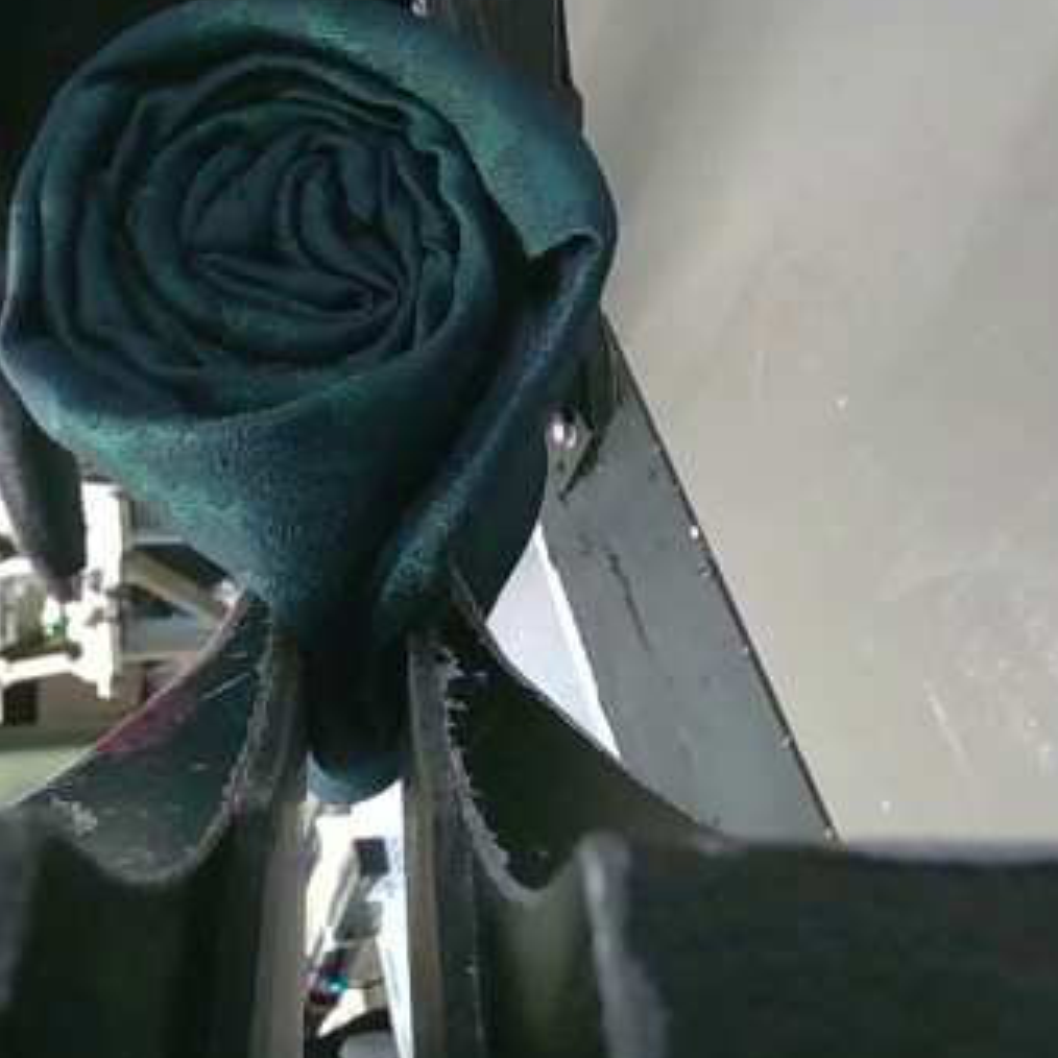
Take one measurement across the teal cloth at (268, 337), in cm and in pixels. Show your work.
True size ≈ 6.9 cm
Endpoints: (17, 193), (541, 494)
Size in pixels = √((541 − 17)² + (494 − 193)²) = 604 px
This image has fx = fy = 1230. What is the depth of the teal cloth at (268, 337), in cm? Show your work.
Depth = focal length × true size ÷ size in pixels = 1230 × 6.9 ÷ 604 = 14.1 cm
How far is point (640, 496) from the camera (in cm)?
53.4
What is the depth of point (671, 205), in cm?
51.0
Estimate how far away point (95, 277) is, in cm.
13.5
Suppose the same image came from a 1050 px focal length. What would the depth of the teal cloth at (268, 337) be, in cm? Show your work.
Depth = focal length × true size ÷ size in pixels = 1050 × 6.9 ÷ 604 = 12.0 cm
